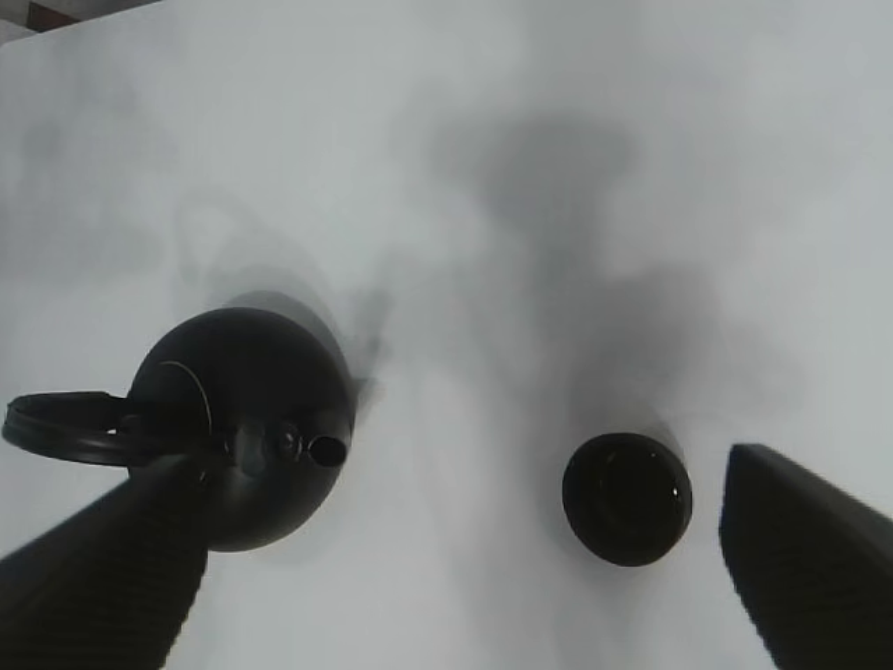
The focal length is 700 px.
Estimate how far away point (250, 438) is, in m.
0.315
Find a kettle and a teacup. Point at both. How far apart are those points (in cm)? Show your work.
Kettle: pixel (244, 419), depth: about 31.8 cm
Teacup: pixel (628, 497), depth: about 29.0 cm
Difference in the image plane: about 16.9 cm
Depth difference = 31.8 - 29.0 = 2.8 cm
Total distance = sqrt(difference in the image plane^2 + depth difference^2) = sqrt(16.9^2 + 2.8^2) = 17.1 cm
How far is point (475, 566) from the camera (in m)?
0.344
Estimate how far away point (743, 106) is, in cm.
29.1
